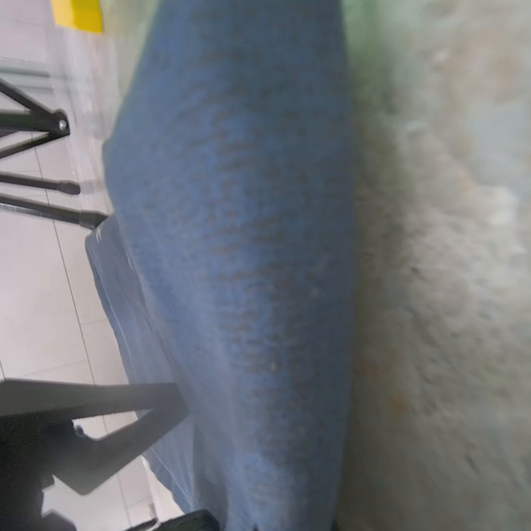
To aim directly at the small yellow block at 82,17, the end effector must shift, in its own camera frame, up.
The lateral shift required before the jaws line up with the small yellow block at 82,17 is 5.3 inches left.
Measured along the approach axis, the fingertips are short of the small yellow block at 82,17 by 8.2 inches.
